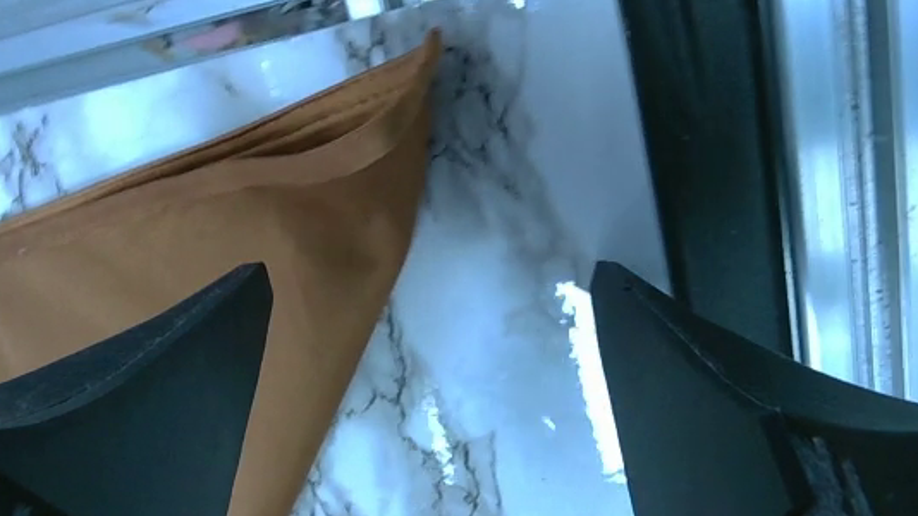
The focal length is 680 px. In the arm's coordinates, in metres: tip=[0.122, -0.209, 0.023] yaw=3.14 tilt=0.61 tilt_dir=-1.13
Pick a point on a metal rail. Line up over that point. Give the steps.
Metal rail: at (831, 121)
Spot straight below the gripper: (447, 257)
Gap right in the image: about 0.078 m
Gap up in the image: about 0.037 m
Image right, in the arm's axes = (cos(yaw), sin(yaw)) = (cos(3.14), sin(3.14)) = (-1.000, 0.002)
Image up, in the arm's axes = (-sin(yaw), cos(yaw)) = (-0.002, -1.000)
Move = gap right * image right + gap up * image up = 0.078 * (-1.000, 0.002) + 0.037 * (-0.002, -1.000) = (-0.078, -0.037) m
Goal = tip + move = (0.122, -0.209) + (-0.078, -0.037) = (0.044, -0.246) m
Length of the move = sqrt((-0.078)^2 + (-0.037)^2) = 0.086 m
Lined up before moving (within 0.02 m)? 0.086 >= 0.02, so no
